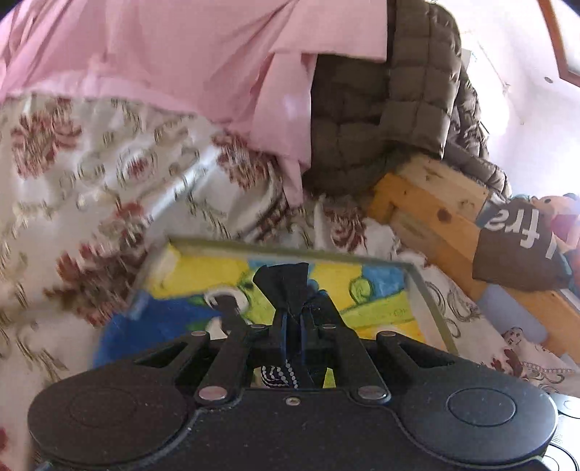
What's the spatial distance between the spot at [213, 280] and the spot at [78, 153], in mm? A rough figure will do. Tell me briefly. roughly 288 mm
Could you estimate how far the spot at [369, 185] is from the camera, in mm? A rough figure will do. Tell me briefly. 562 mm from the camera.
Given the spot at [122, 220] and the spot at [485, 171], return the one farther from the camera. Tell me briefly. Looks like the spot at [485, 171].
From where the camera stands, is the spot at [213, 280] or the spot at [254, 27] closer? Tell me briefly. the spot at [213, 280]
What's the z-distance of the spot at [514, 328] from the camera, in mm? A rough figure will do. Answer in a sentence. The spot at [514, 328] sits about 310 mm away.
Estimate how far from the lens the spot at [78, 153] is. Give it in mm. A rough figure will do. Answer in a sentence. The depth is 287 mm.
